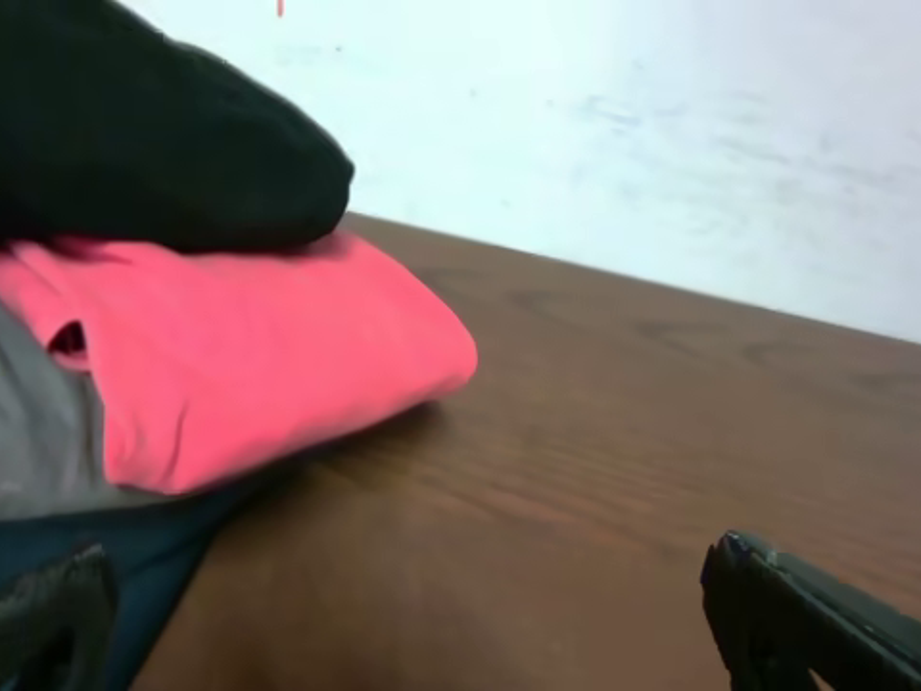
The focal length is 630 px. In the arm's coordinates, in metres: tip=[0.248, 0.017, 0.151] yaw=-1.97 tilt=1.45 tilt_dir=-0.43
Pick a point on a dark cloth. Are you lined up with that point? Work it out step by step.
Dark cloth: at (66, 125)
Where the gripper would land if lowered straight down: below the picture
Offset right in the picture ≈ -0.122 m
Offset up in the picture ≈ 0.159 m
Picture right, in the arm's axes = (cos(yaw), sin(yaw)) = (cos(-1.97), sin(-1.97)) = (-0.389, -0.921)
Picture up, in the arm's axes = (-sin(yaw), cos(yaw)) = (0.921, -0.389)
Move = offset right × picture right + offset up × picture up = -0.122 × (-0.389, -0.921) + 0.159 × (0.921, -0.389) = (0.194, 0.051) m
Target = tip + move = (0.248, 0.017) + (0.194, 0.051) = (0.442, 0.068) m
Length of the move = √(0.194² + 0.051²) = 0.201 m
Lined up (within 0.02 m)? 0.201 ≥ 0.02, so no
